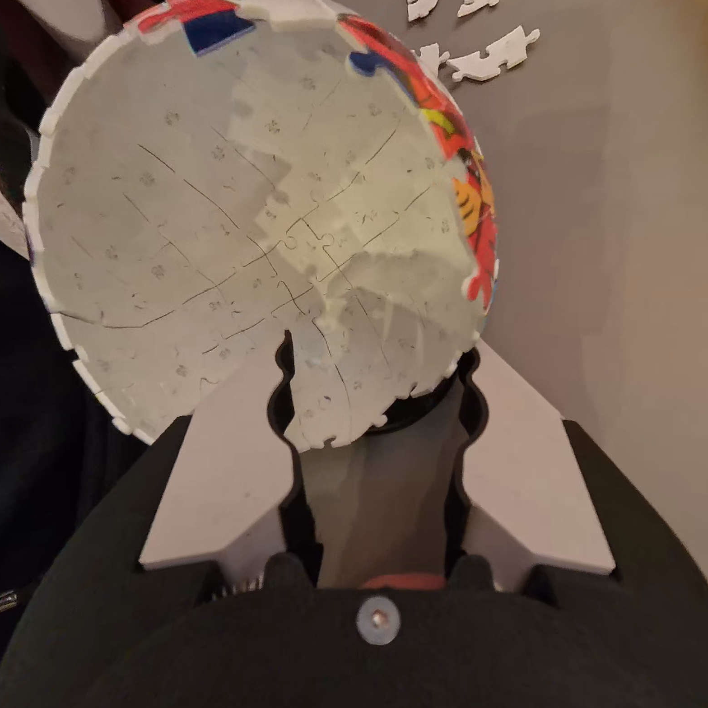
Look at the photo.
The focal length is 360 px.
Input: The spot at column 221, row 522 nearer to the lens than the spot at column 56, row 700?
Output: No.
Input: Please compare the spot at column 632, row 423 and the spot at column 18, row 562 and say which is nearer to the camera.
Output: The spot at column 632, row 423.
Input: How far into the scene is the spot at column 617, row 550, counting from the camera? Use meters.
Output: Roughly 0.058 meters.
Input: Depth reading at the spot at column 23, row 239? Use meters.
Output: Roughly 0.109 meters.
